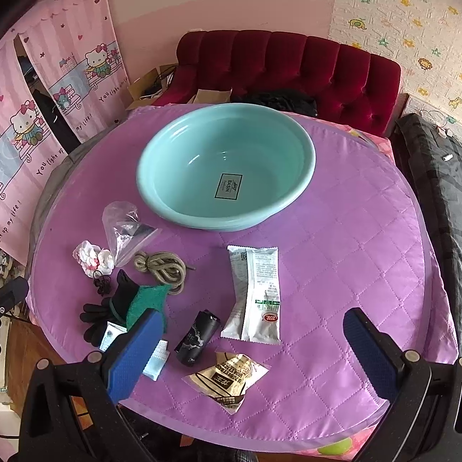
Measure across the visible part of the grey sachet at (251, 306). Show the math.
Physical size ≈ 13.0 cm
Opposite edges: (250, 342), (254, 247)
Size in the image = √((254 − 250)² + (342 − 247)²) = 95 px
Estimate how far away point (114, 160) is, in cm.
41.7
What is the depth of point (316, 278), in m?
0.305
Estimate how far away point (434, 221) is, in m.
0.673
